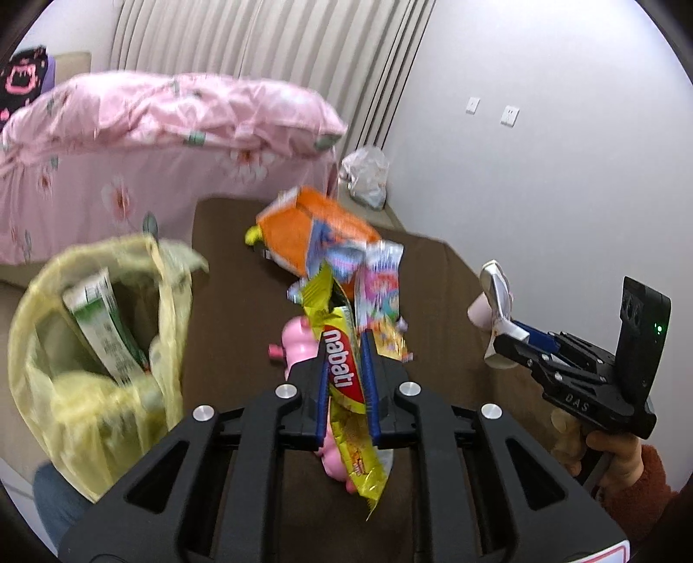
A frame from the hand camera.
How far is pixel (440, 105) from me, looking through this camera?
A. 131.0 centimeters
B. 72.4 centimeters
A
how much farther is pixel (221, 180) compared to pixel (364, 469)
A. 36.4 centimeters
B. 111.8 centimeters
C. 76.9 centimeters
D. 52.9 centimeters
A
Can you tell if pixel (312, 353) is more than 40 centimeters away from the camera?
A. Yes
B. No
B
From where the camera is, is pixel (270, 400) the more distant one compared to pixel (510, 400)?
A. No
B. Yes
A
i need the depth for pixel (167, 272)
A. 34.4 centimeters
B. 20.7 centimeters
B
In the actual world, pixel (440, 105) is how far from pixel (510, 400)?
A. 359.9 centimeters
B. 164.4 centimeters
B
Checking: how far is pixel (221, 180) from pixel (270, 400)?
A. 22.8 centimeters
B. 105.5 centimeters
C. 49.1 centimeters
C
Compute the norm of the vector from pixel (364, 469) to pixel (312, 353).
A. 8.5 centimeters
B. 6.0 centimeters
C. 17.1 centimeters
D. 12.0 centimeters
D
